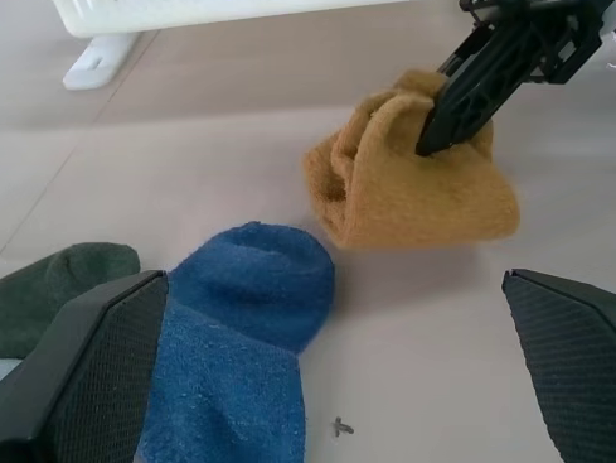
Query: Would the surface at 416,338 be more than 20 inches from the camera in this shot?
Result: nope
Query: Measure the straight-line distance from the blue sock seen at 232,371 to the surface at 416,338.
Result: 3.2 inches
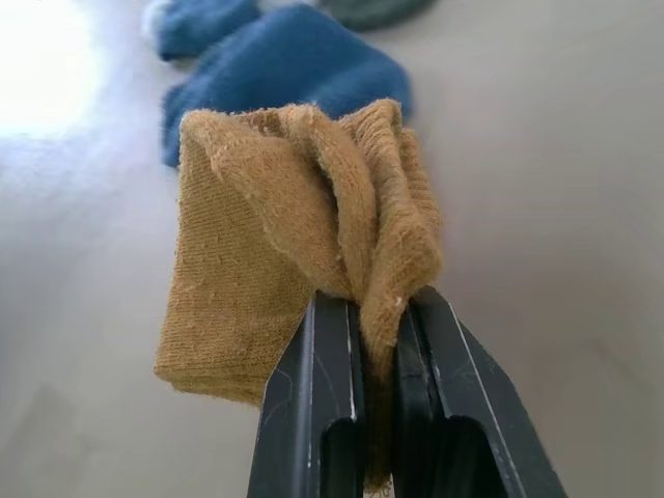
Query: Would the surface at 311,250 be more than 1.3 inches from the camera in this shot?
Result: yep
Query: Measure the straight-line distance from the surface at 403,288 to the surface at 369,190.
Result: 0.9 inches
